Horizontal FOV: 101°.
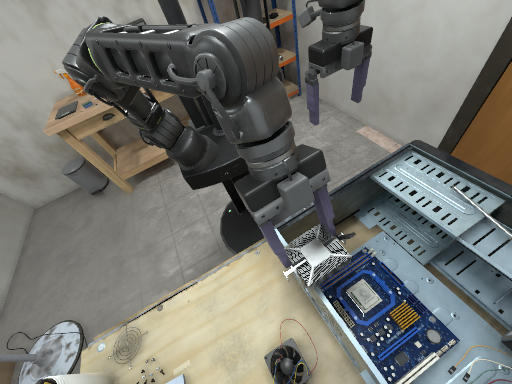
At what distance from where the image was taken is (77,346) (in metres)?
1.420

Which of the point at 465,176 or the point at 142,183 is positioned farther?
the point at 142,183

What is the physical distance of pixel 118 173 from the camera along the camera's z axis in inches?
84.46

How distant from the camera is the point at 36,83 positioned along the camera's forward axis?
1.851 m

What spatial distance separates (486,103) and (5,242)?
3.961m

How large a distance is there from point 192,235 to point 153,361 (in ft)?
4.322

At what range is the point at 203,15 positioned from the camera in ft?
6.743

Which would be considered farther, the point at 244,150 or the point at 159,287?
the point at 159,287

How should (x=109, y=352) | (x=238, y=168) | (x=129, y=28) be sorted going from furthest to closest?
(x=238, y=168)
(x=109, y=352)
(x=129, y=28)

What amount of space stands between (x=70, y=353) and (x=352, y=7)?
86.95 inches

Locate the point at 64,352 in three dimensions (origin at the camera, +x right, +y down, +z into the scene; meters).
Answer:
(-1.270, 1.065, 1.400)

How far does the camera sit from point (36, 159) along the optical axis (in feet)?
7.250

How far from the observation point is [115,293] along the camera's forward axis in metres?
1.617

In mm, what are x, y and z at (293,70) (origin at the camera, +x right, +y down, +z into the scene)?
(489, -1584, 2751)

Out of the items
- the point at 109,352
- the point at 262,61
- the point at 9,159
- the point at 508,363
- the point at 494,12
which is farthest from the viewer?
the point at 9,159

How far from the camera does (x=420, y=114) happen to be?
1.557m

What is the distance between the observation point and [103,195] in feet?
7.829

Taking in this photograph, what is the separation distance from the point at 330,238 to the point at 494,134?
5.312 feet

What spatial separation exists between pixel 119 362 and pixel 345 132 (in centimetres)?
223.6

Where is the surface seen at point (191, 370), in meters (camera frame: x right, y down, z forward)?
(-0.142, 0.393, 0.465)

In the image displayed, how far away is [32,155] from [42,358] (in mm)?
1902

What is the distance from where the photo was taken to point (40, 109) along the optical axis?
197.2cm

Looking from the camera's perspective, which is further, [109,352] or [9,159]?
[9,159]
